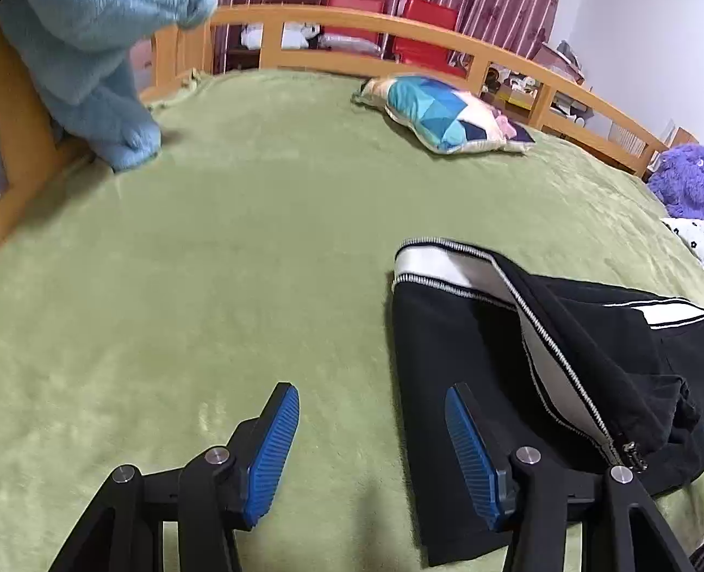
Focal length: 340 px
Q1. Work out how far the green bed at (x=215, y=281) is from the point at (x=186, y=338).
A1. about 0.064 meters

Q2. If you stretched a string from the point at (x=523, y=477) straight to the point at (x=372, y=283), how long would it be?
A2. about 0.252 meters

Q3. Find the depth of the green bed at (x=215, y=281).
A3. about 0.281 meters

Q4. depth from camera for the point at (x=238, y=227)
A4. about 0.340 meters

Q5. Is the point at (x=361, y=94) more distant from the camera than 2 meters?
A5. no

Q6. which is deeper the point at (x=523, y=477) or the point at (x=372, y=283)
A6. the point at (x=372, y=283)

